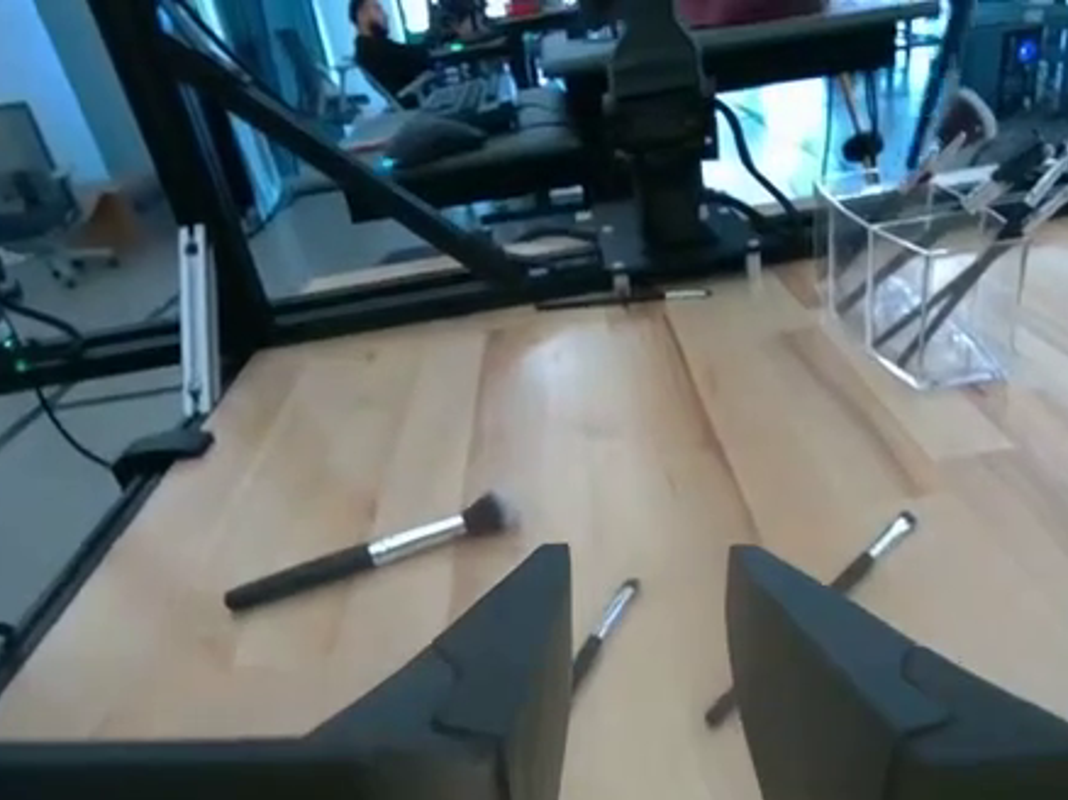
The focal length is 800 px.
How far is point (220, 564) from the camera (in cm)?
39.5
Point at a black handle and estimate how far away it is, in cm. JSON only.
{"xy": [313, 574], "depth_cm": 36.5}
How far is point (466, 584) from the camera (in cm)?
35.2
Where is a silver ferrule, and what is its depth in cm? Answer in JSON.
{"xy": [423, 537], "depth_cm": 37.9}
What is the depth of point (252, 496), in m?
0.448
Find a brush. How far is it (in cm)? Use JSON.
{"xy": [481, 520], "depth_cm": 38.2}
